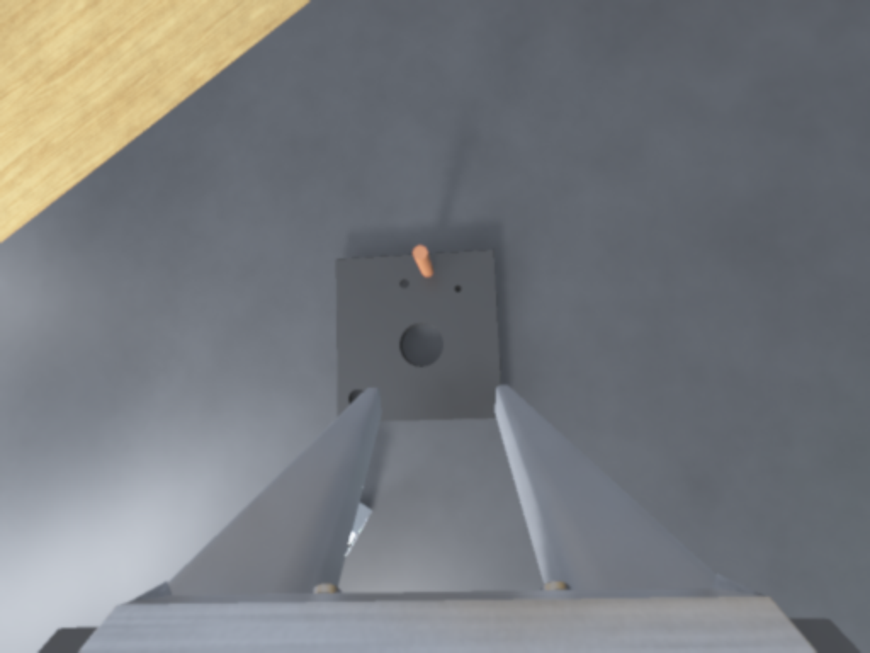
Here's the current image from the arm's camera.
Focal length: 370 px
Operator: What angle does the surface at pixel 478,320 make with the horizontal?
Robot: around 0 degrees
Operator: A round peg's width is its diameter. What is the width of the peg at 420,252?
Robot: around 0.8cm
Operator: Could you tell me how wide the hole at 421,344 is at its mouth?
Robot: around 3.0cm
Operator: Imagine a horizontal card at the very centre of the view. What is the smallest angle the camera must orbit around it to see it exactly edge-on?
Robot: around 83 degrees
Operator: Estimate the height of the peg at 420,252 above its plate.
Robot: around 4.3cm
